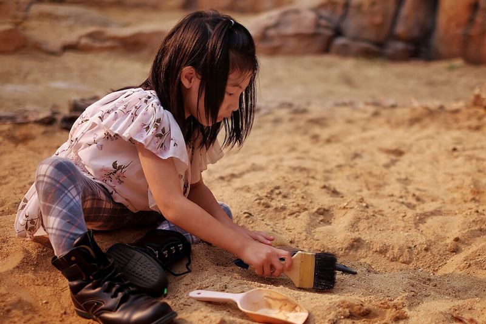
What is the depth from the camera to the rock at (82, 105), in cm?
331.2
